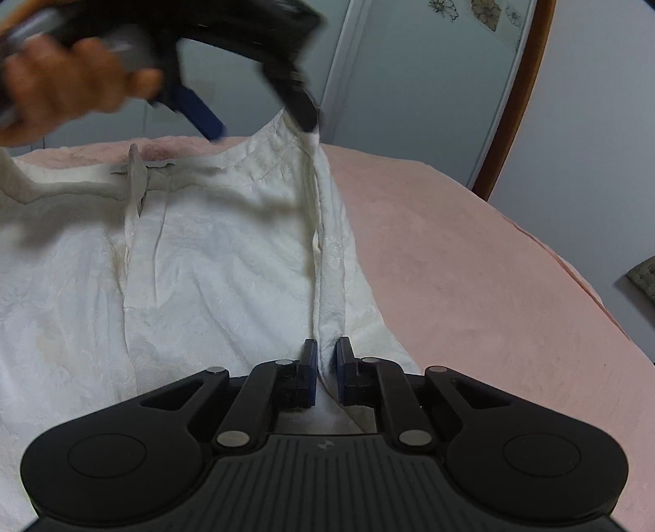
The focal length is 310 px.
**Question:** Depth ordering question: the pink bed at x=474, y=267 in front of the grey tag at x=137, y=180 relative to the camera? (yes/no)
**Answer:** No.

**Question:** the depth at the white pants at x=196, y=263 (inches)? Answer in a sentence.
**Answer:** The white pants at x=196, y=263 lie at roughly 6.2 inches from the camera.

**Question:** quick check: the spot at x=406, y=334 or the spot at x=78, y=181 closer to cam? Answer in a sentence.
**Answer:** Looking at the spot at x=406, y=334 and the spot at x=78, y=181, the camera sits closer to the spot at x=406, y=334.

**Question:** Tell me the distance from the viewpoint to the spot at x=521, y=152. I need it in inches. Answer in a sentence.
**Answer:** By my estimate, the spot at x=521, y=152 is 36.5 inches from the camera.

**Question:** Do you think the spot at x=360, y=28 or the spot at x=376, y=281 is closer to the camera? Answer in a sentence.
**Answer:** Of the spot at x=360, y=28 and the spot at x=376, y=281, the one in front from the camera's view is the spot at x=376, y=281.

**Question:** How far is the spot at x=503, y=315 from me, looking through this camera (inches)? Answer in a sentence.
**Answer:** The spot at x=503, y=315 appears at a camera distance of 7.8 inches.

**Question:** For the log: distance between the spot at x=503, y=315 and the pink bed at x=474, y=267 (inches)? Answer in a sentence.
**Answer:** Measured in 3D, the distance from the spot at x=503, y=315 to the pink bed at x=474, y=267 is 2.3 inches.

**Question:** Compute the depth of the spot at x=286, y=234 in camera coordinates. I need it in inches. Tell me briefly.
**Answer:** The depth of the spot at x=286, y=234 is 7.7 inches.

